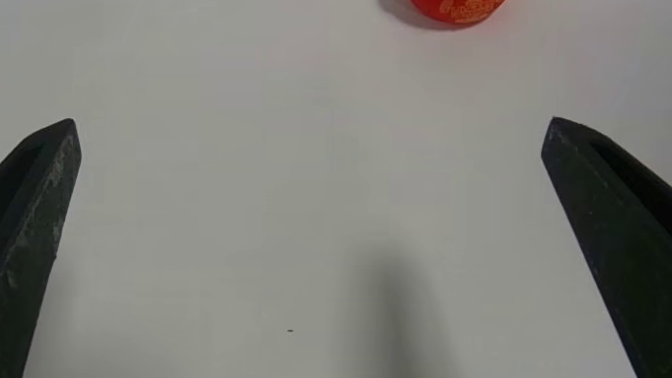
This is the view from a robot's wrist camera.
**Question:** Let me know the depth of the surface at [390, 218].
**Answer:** About 20.1 cm

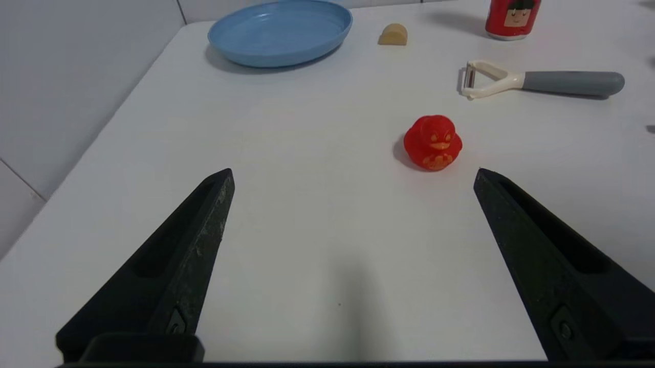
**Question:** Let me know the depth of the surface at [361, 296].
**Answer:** About 19.7 cm

